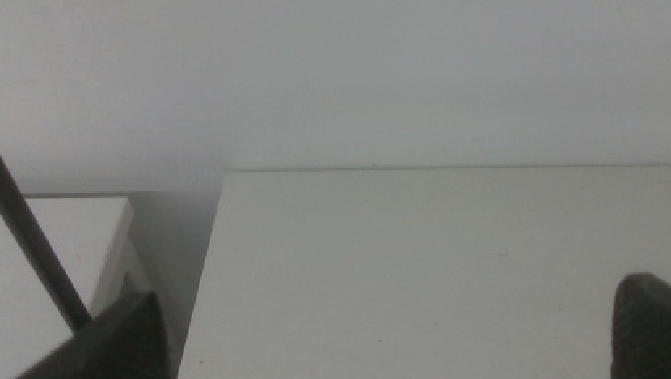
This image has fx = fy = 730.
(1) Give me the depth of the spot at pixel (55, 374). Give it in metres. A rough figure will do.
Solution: Approx. 0.09 metres
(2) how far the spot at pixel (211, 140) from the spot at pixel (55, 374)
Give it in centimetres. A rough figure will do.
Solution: Approx. 65 centimetres
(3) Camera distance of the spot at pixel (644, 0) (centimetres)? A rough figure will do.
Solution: Approx. 60 centimetres
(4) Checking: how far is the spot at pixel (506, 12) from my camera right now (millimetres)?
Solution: Approx. 608 millimetres
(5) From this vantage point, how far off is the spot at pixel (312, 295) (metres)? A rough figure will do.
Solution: Approx. 0.67 metres
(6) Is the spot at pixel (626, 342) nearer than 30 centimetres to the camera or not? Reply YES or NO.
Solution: YES
